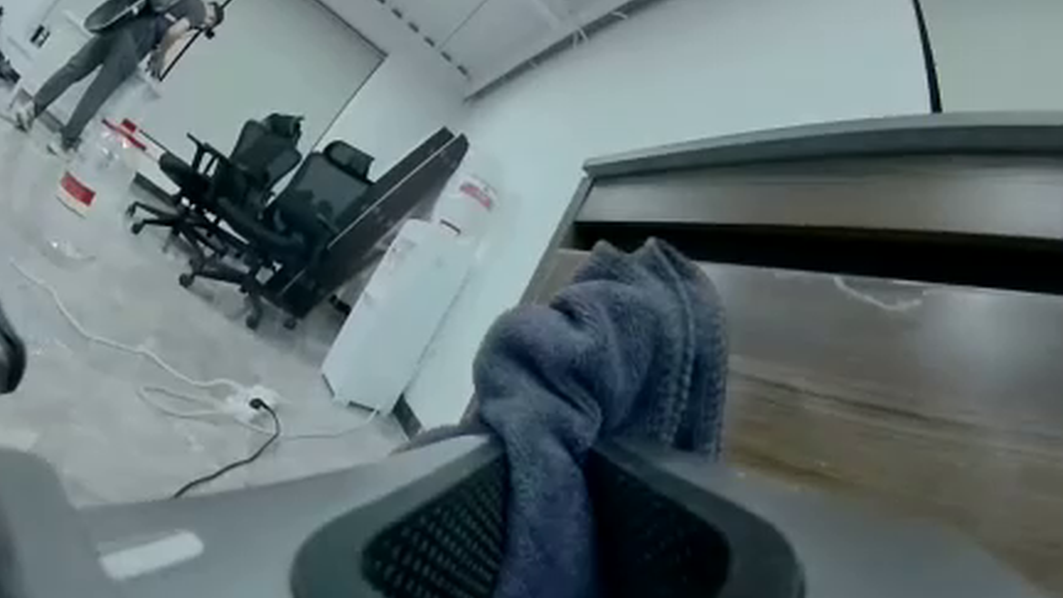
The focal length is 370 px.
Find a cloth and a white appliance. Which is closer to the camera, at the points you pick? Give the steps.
Cloth: at (628, 355), depth ≈ 10.2 cm
White appliance: at (377, 355), depth ≈ 137.1 cm
Comparison: 10.2 < 137.1
Answer: cloth
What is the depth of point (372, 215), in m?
2.21
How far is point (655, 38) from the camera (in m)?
1.62
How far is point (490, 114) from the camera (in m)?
2.90
